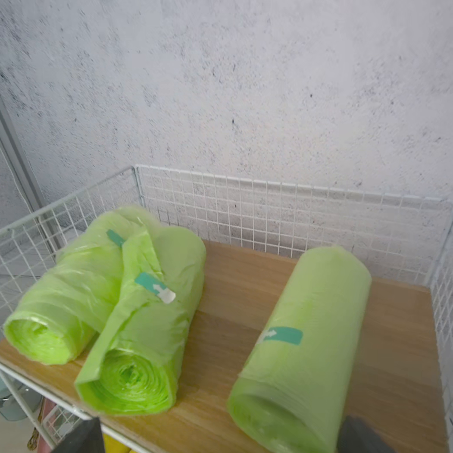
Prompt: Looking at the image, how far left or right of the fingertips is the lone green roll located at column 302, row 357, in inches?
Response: 1.5 right

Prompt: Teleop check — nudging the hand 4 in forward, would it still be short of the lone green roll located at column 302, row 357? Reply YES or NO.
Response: NO

